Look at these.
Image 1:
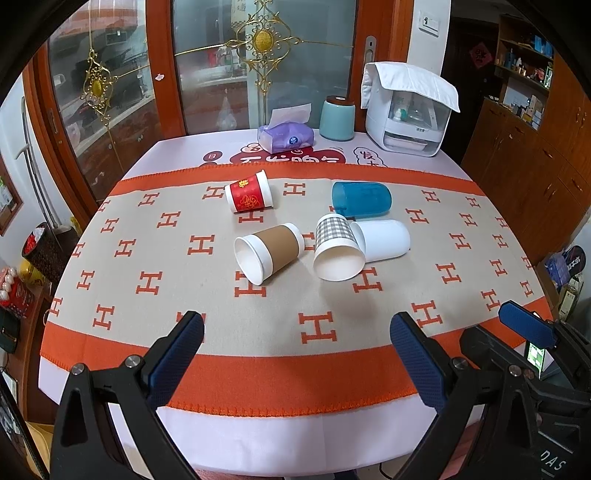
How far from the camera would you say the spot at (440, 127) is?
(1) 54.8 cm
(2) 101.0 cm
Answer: 1
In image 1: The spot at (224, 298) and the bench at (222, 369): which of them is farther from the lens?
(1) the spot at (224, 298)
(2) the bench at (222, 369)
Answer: 1
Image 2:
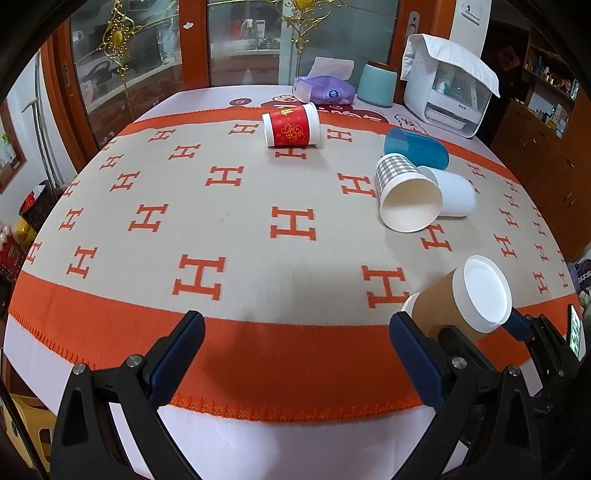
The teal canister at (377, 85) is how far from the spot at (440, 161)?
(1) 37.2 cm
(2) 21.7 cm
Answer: 1
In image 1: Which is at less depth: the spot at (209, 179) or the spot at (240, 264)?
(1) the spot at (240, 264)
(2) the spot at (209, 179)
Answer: 1
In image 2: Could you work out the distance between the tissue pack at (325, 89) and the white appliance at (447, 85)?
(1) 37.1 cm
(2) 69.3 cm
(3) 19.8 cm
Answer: 1
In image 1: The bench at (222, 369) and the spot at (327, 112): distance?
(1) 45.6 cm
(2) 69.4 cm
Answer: 2
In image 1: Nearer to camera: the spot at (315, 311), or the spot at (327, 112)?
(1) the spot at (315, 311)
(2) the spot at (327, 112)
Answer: 1
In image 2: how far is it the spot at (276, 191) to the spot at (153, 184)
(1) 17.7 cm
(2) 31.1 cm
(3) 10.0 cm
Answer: 1
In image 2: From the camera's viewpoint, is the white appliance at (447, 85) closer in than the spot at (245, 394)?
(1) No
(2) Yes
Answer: 1
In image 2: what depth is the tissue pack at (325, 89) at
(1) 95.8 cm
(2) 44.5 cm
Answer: 2
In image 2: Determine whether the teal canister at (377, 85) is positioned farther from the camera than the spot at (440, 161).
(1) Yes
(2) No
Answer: 1
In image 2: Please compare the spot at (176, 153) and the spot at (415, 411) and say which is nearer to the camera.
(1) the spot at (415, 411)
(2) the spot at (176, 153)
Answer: 1
